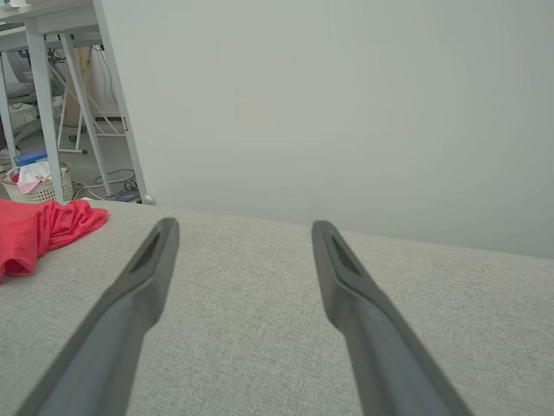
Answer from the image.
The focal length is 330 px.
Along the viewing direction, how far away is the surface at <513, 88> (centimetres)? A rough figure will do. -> ~51 centimetres
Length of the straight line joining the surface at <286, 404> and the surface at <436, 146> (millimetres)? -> ~491 millimetres
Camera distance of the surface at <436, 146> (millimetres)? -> ~578 millimetres
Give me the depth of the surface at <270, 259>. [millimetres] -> ~378 millimetres
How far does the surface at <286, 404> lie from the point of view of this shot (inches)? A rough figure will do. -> ~9 inches
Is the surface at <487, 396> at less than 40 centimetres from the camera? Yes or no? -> yes
